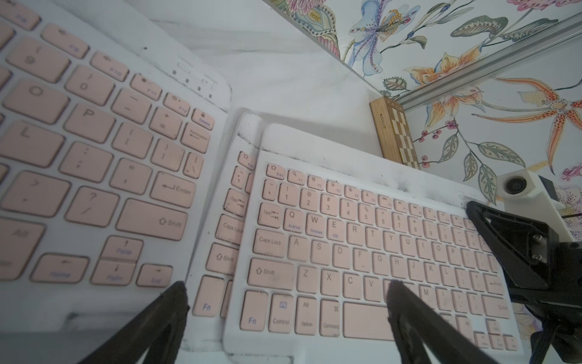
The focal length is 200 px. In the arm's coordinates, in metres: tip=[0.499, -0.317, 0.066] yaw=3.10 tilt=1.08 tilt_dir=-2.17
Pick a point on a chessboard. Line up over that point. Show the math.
Chessboard: at (397, 132)
Spot straight below the gripper: (251, 288)
Offset right in the picture ≈ 0.297 m
Offset up in the picture ≈ 0.225 m
Picture right, in the arm's axes = (cos(yaw), sin(yaw)) = (cos(3.10), sin(3.10)) = (-0.999, 0.042)
Picture up, in the arm's axes = (-sin(yaw), cos(yaw)) = (-0.042, -0.999)
Move = offset right × picture right + offset up × picture up = 0.297 × (-0.999, 0.042) + 0.225 × (-0.042, -0.999) = (-0.306, -0.212) m
New position = tip + move = (0.499, -0.317) + (-0.306, -0.212) = (0.193, -0.529) m
Distance to move = √((-0.306)² + (-0.212)²) = 0.372 m
Lined up before the move (within 0.02 m)? 0.372 ≥ 0.02, so no
